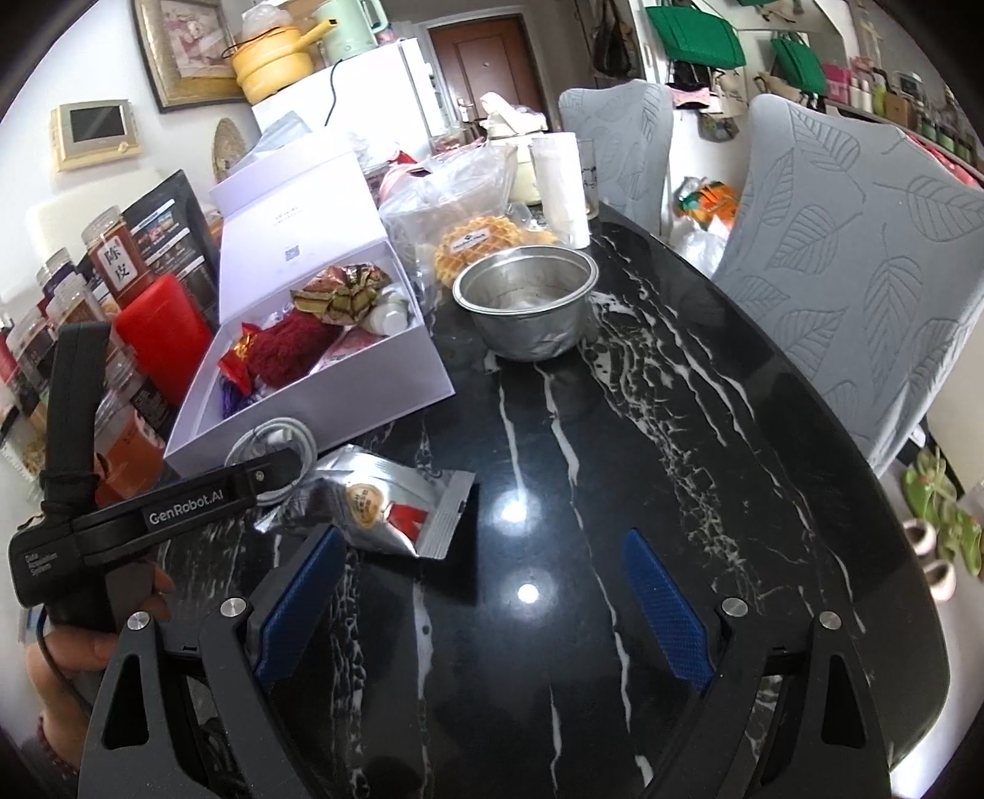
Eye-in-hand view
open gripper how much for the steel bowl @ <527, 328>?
The true width of the steel bowl @ <527, 328> is 8.3 cm.
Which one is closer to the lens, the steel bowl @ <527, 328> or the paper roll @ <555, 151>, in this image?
Of the steel bowl @ <527, 328> and the paper roll @ <555, 151>, the camera is closer to the steel bowl.
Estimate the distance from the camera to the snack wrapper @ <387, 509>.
From where the picture was taken, the snack wrapper @ <387, 509> is about 15.7 cm away.
